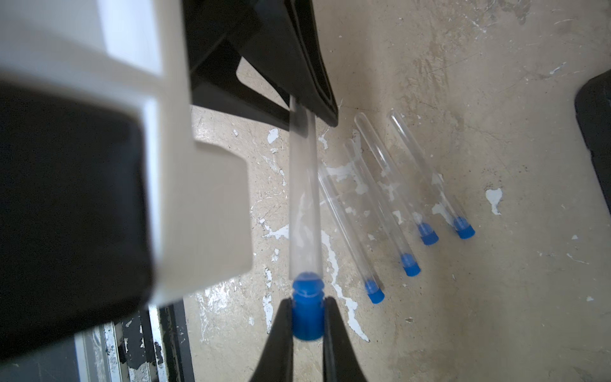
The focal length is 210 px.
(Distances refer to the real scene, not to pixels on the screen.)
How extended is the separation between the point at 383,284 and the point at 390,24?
0.29 metres

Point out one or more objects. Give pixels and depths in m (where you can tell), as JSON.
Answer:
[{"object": "blue ribbed stopper", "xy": [307, 325], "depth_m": 0.085}, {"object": "clear tube", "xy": [303, 204]}, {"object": "table", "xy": [463, 314], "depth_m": 0.252}]

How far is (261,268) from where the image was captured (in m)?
0.24

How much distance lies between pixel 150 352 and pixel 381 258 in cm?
27.8

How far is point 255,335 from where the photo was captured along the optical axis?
0.24 m

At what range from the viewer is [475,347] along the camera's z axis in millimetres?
252

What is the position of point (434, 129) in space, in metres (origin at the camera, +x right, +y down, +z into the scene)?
(0.156, -0.068, 0.257)

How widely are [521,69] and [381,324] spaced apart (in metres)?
0.34

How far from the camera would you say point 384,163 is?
0.832ft

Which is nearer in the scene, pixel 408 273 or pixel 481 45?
pixel 408 273

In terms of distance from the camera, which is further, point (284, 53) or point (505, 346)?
point (505, 346)

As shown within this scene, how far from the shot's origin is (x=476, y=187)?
0.844ft

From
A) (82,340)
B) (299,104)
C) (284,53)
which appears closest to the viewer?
(284,53)

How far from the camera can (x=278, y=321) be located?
7.9cm

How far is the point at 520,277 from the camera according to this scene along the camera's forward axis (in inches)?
10.09

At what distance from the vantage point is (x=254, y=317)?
0.24m

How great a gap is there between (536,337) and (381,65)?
35.6cm

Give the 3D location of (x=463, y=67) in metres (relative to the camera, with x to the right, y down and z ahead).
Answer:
(0.195, -0.139, 0.261)
